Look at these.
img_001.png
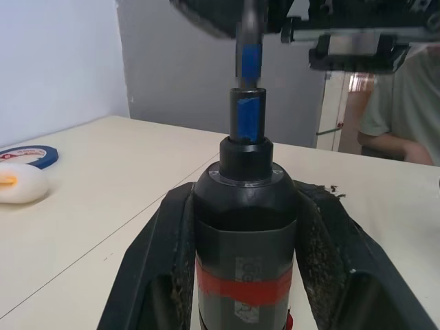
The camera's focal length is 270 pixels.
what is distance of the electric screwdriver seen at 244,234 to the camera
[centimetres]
7.5 cm

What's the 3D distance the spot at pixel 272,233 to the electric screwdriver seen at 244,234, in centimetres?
0.8 cm

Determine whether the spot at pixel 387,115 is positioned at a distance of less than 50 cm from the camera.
no

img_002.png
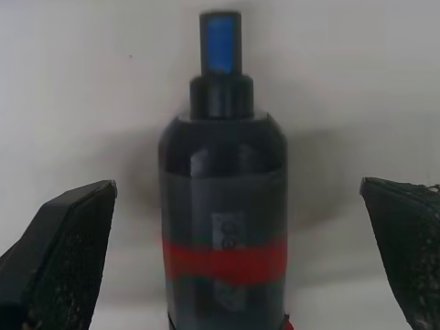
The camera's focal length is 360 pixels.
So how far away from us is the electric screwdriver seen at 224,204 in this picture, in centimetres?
9.1 cm

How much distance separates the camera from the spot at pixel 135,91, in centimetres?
10.5 cm

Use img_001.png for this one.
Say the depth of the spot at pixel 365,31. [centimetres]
10.2 cm

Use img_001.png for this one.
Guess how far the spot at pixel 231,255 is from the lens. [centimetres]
7.8 cm

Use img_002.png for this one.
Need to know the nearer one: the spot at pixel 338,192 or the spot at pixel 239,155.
the spot at pixel 239,155

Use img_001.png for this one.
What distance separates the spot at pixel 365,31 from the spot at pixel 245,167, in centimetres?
7.5 cm

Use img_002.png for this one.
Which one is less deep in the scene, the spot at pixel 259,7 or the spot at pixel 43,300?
the spot at pixel 43,300

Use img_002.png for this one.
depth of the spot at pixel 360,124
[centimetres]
10.8 cm

